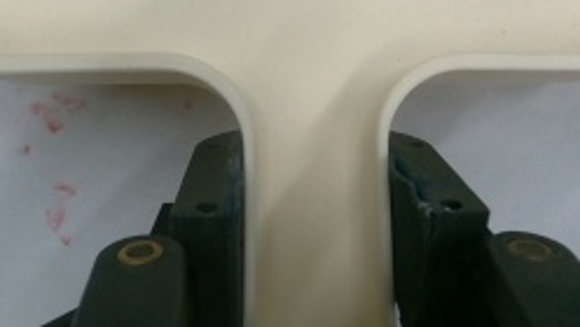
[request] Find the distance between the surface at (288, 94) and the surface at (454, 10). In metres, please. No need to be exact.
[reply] 0.04 m.
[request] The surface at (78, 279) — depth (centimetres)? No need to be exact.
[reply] 12 cm.
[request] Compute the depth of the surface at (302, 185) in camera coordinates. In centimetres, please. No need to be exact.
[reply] 11 cm.
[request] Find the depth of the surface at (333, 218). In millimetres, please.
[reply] 103 mm.
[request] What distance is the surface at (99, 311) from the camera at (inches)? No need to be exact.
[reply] 2 in.
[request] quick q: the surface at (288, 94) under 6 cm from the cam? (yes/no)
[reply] No.
